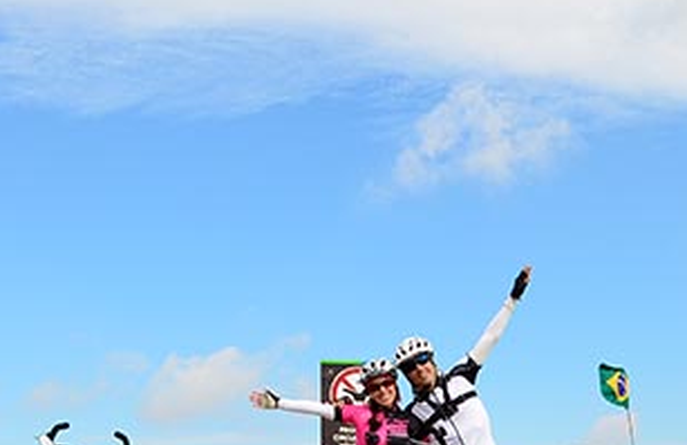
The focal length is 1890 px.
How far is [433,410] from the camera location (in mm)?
12400

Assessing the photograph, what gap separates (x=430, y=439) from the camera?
40.5 ft

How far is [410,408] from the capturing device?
12.4 metres

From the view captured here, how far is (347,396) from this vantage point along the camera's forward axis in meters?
12.5

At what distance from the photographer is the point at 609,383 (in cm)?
1440

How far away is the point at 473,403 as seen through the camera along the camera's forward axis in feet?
41.1
